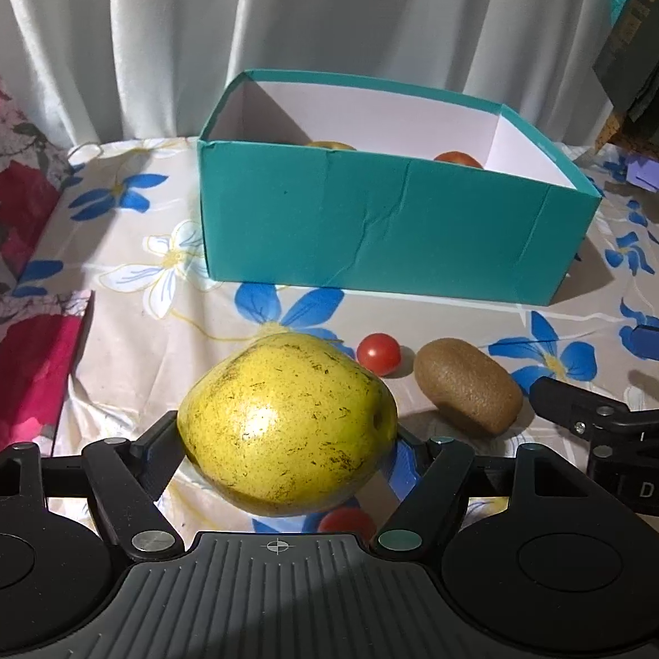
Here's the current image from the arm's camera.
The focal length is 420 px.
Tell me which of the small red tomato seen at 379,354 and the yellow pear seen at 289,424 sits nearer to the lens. yellow pear
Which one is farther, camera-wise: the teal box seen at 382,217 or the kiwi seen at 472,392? teal box
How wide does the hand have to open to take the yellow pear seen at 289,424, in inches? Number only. 2.1
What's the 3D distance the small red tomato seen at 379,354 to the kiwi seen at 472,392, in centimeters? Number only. 6.1
